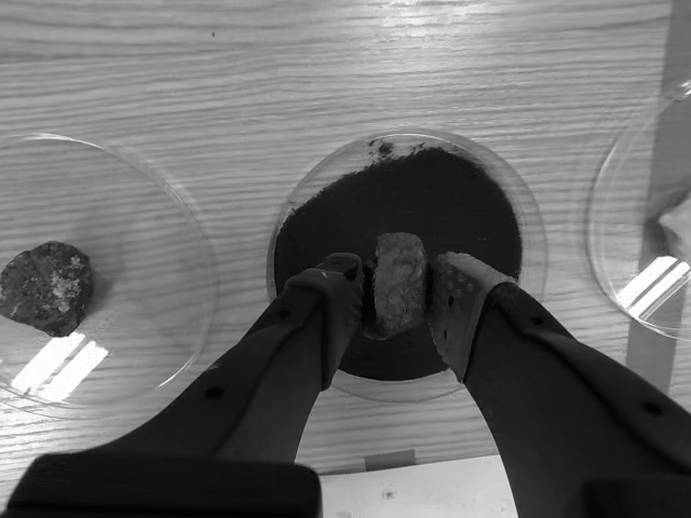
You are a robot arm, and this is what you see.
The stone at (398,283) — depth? About 12.4 centimetres.
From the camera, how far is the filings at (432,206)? Looks like 14.5 centimetres.
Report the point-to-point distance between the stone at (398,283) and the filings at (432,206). The distance is about 3.6 centimetres.
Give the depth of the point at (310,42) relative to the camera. Close to 13.1 centimetres.
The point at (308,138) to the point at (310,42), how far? The distance is about 2.9 centimetres.
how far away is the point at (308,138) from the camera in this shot The point at (308,138) sits about 13.9 centimetres away.
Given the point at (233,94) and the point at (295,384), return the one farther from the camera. My answer is the point at (233,94).
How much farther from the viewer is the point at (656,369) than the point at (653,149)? Just about 2.4 centimetres.
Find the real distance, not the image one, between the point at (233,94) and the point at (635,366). Roughly 18.4 centimetres in a straight line.
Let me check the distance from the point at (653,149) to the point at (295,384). It comes to 14.8 centimetres.
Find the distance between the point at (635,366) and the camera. That's 17.1 centimetres.
